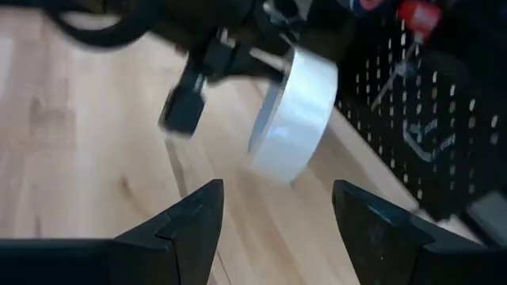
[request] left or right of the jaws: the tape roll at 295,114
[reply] Right!
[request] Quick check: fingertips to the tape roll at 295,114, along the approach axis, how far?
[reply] Roughly 78 millimeters ahead of the tips.
